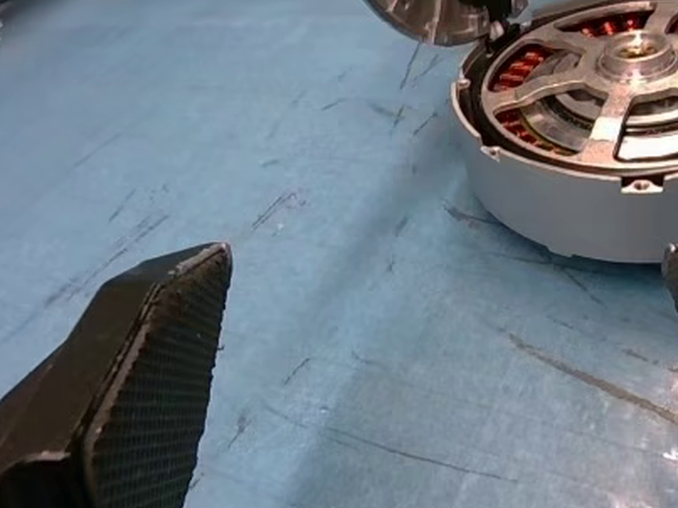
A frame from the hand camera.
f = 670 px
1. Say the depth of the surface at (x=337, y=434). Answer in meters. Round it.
~0.15 meters
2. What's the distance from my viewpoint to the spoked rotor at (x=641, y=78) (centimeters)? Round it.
~16 centimeters
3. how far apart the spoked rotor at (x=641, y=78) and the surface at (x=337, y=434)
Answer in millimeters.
~112 millimeters
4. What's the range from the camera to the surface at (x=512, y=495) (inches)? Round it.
~5 inches
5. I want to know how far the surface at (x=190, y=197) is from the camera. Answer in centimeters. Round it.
~23 centimeters
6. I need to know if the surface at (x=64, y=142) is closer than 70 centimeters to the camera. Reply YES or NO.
YES
